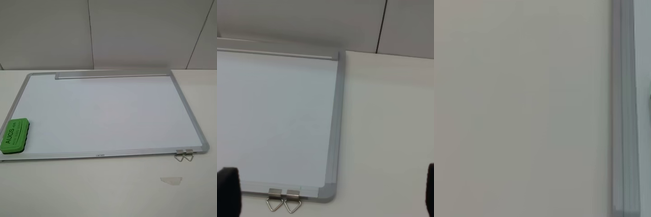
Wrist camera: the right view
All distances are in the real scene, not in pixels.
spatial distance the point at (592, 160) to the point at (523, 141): 4.6 cm
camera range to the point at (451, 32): 45.5 cm
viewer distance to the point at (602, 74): 43.2 cm
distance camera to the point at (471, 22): 46.0 cm
